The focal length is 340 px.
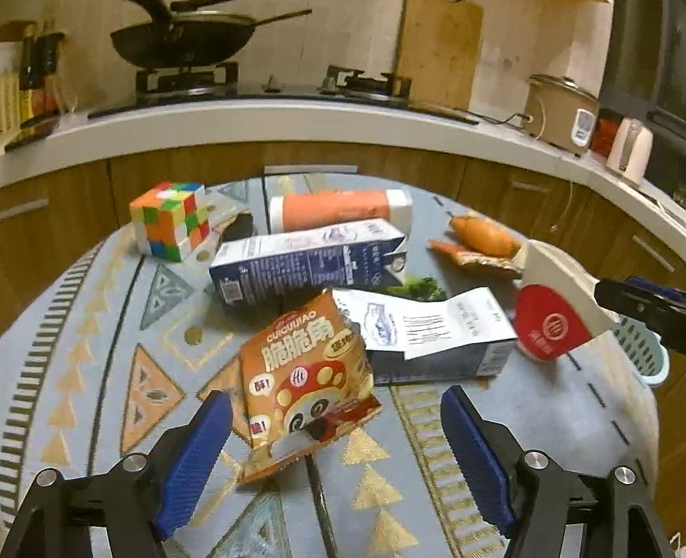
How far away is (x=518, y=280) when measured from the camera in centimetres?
32.4

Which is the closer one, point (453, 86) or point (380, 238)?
point (380, 238)

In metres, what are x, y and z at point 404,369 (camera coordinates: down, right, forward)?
(0.057, 0.039, 0.205)

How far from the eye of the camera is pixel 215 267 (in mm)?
207

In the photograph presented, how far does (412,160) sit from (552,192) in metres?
0.436

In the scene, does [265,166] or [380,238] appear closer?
[380,238]

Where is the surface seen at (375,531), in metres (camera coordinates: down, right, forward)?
(0.125, 0.017, 0.133)

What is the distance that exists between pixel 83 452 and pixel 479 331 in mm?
263

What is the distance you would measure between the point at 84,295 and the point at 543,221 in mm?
932

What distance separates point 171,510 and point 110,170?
474 mm

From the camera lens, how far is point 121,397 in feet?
0.563

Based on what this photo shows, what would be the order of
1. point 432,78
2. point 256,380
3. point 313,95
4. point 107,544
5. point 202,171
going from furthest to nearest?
1. point 432,78
2. point 313,95
3. point 202,171
4. point 256,380
5. point 107,544

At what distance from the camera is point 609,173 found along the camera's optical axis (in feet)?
2.808

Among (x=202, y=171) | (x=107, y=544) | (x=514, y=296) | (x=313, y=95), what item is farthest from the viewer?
(x=313, y=95)

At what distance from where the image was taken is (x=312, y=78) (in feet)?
2.971

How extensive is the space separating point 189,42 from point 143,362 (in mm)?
564

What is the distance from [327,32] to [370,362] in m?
1.020

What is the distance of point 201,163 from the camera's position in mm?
422

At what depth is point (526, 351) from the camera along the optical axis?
24.0 cm

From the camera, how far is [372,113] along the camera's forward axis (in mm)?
457

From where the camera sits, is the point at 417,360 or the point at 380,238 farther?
the point at 380,238

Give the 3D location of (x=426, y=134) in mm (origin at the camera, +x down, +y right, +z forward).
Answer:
(-238, 135, 505)

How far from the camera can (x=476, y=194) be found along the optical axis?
2.083ft
